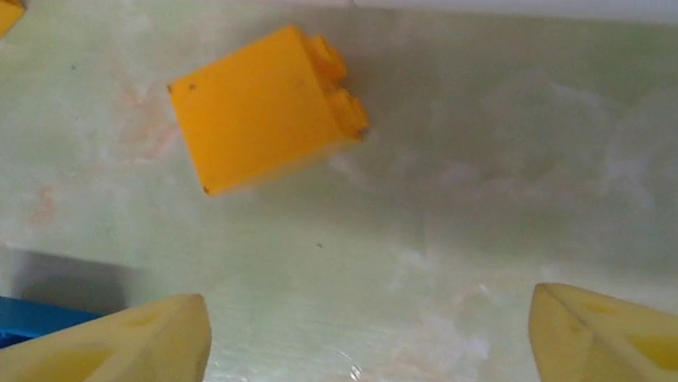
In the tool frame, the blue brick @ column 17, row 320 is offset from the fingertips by 10.7 cm to the left, 4.2 cm down and 3.6 cm forward.
